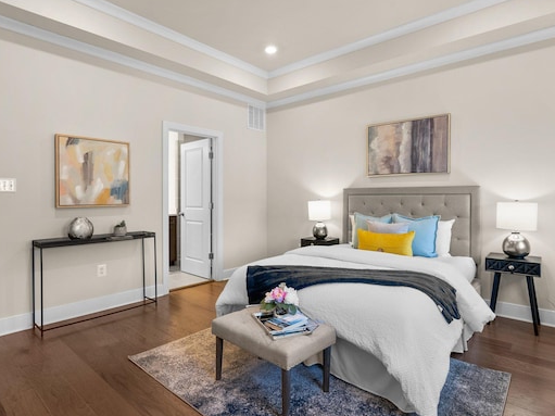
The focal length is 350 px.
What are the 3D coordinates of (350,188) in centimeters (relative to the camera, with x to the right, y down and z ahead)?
(95, -26, 459)

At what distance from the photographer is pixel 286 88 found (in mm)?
4708

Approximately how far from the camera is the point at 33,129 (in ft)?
10.1

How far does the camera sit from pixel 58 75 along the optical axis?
322 centimetres

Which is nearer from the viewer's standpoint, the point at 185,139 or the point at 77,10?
the point at 77,10

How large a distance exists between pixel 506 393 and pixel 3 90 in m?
4.38

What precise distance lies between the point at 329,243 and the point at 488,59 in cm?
261

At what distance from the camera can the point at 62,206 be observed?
129 inches

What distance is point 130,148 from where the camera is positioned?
12.4ft

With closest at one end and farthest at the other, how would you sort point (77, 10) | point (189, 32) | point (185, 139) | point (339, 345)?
point (339, 345)
point (77, 10)
point (189, 32)
point (185, 139)

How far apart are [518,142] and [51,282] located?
4.65m

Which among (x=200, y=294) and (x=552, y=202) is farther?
(x=200, y=294)

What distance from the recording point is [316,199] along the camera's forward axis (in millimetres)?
4957

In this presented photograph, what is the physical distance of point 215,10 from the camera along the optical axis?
10.7 feet

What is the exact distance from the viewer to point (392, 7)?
10.6 ft

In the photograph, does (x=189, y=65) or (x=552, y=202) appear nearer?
(x=552, y=202)

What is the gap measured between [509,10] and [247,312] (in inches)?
132

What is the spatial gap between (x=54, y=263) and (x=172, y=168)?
113 inches

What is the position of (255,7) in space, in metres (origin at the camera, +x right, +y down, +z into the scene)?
(-0.20, -1.88, 3.22)

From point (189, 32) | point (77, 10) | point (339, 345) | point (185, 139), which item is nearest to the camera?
point (339, 345)

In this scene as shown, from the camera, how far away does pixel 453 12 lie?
3.30m

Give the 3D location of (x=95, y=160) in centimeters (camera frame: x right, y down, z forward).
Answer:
(-186, -49, 349)

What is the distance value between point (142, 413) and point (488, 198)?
3546mm
